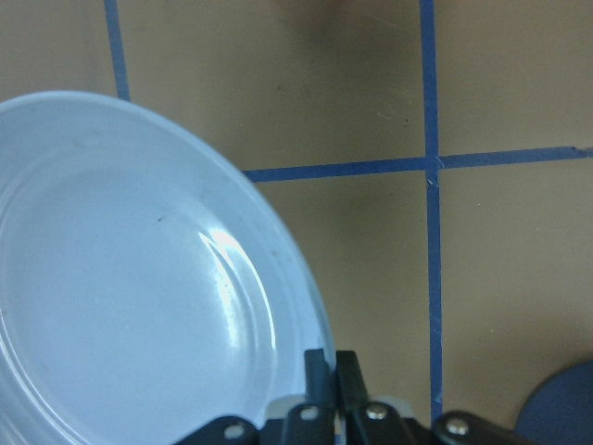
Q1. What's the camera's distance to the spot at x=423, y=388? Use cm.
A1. About 36.6 centimetres.

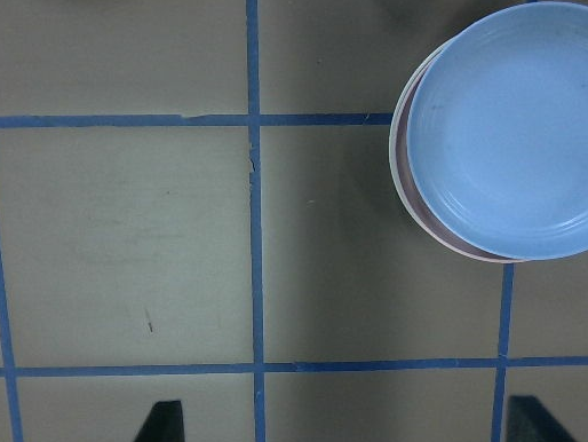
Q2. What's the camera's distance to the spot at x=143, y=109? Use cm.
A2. About 46.8 centimetres.

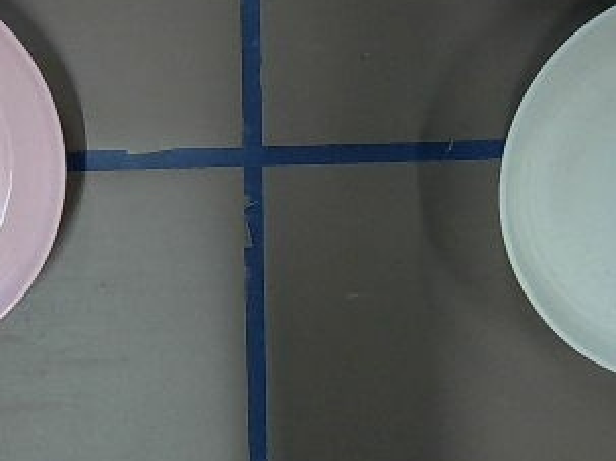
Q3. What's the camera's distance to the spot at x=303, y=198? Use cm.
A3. About 48.9 centimetres.

